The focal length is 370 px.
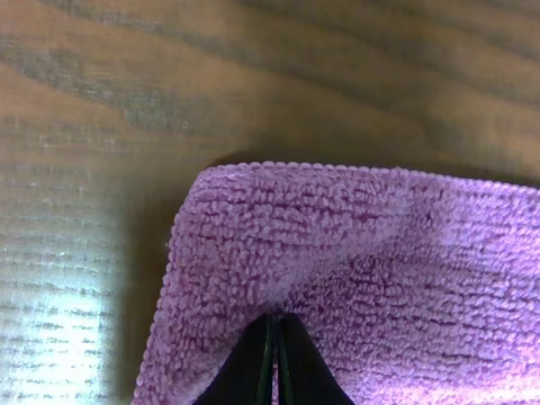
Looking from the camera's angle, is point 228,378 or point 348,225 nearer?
point 228,378

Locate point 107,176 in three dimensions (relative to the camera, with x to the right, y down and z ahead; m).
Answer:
(-0.040, -0.007, 0.090)

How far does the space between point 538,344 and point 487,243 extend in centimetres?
3.5

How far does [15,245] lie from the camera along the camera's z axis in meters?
0.088

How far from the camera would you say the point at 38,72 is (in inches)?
3.41

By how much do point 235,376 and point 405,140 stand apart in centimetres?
7.6

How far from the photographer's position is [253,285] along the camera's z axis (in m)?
0.092

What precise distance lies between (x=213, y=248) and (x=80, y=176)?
0.037m

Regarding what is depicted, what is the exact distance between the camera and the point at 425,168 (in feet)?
0.342

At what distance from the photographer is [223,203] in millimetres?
91

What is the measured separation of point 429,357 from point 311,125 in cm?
7.1

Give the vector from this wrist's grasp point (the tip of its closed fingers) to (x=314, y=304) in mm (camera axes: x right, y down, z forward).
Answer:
(12, -7, 1)

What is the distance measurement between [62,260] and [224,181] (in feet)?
0.145

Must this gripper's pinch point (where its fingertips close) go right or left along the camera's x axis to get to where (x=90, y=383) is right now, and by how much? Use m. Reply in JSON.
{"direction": "left", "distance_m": 0.045}

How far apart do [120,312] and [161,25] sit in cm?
7.3

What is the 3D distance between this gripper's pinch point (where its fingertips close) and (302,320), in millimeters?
9

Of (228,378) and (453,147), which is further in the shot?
(453,147)

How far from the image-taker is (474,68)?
10.5 cm

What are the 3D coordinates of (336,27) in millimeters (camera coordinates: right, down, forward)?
(18, -47, 98)

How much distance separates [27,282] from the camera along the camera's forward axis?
0.088 metres

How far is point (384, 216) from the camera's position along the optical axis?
0.313ft

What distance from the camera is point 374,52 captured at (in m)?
0.100

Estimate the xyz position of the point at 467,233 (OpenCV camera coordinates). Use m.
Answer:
(0.054, 0.009, 0.099)

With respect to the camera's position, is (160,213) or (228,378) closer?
(228,378)
